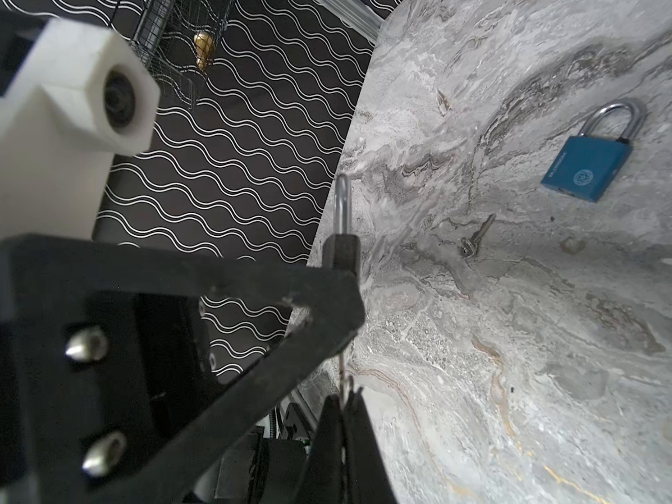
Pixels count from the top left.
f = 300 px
Distance from camera to the spot at pixel [436, 265]: does it exceed 17 centimetres?
=> Yes
How far off is the spot at pixel [550, 293] from the spot at pixel [501, 418]? Measure in centimeters.
=> About 8.6 centimetres
What is the distance between the spot at pixel [295, 189] and the spot at pixel [436, 265], measured point to point? Measure in centimeters.
=> About 43.4 centimetres
Which is the more distant of the spot at pixel [611, 330] and the spot at pixel [295, 189]?
=> The spot at pixel [295, 189]
Range to the spot at pixel [501, 418]? Measure in centimeters.
=> About 20.7 centimetres
Identify the one closer to the camera: the spot at pixel [451, 389] or the spot at pixel [550, 293].
=> The spot at pixel [550, 293]
Is the spot at pixel [512, 134] less than 10 centimetres out from the lens?
=> No
